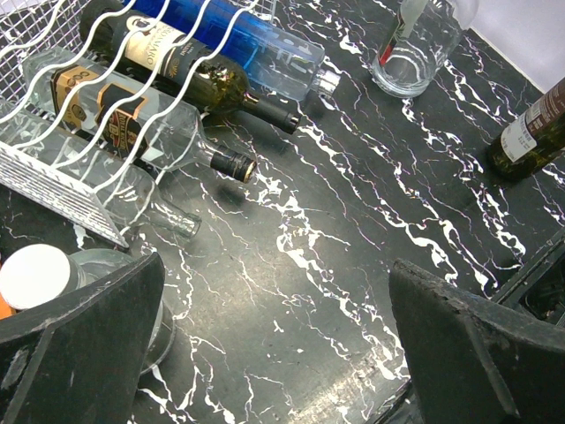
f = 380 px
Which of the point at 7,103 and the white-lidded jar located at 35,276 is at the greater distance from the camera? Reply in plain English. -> It's the point at 7,103.
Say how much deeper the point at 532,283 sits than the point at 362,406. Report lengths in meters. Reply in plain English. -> The point at 532,283 is farther by 0.088m.
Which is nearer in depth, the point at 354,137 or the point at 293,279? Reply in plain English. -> Pretty sure it's the point at 293,279.
